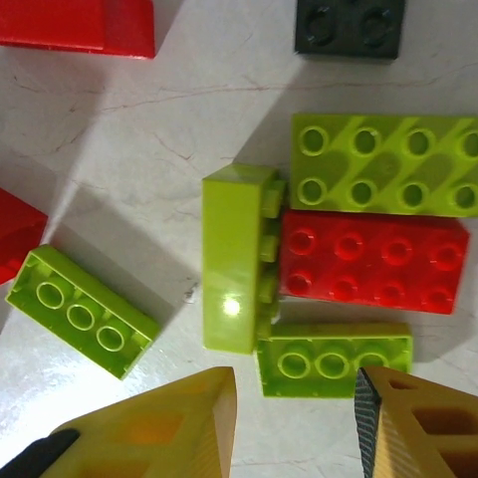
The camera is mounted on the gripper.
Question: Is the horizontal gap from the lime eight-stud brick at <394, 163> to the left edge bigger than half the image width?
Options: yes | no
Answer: yes

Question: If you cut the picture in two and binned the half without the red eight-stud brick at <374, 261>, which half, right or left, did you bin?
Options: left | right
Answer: left

